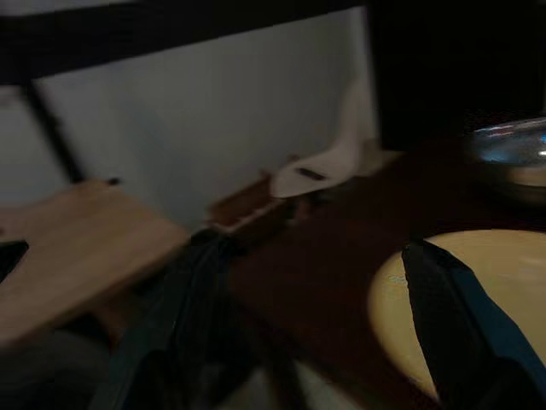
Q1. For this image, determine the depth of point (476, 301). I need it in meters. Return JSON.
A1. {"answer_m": 0.075}

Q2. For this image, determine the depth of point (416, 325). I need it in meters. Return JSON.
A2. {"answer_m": 0.098}

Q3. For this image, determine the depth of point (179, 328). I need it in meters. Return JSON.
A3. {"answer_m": 0.069}

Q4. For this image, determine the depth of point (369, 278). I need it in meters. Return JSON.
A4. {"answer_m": 0.326}

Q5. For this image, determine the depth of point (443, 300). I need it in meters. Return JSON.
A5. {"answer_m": 0.081}

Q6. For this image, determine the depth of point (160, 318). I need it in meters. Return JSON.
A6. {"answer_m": 0.070}

